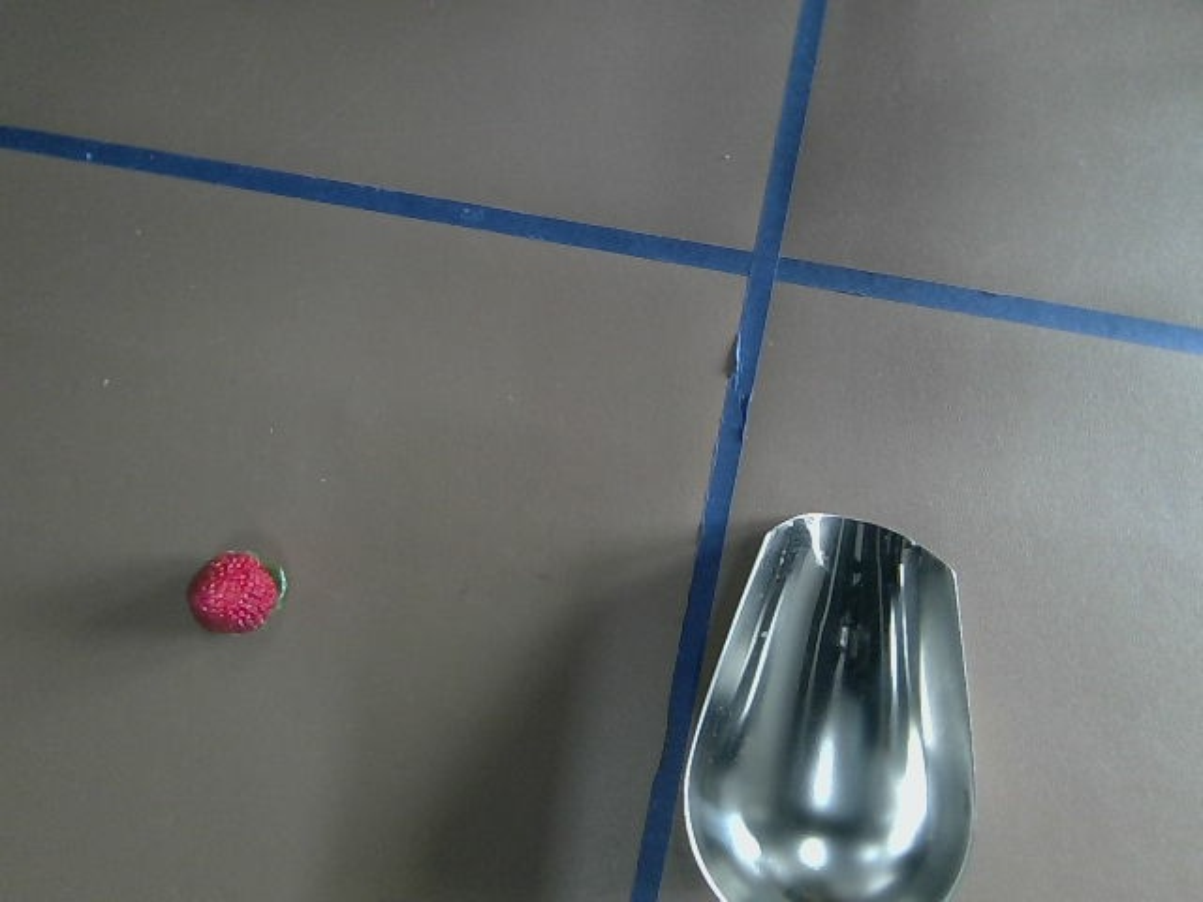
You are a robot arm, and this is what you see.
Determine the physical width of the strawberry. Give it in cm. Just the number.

3.1

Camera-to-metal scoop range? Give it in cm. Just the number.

31.0

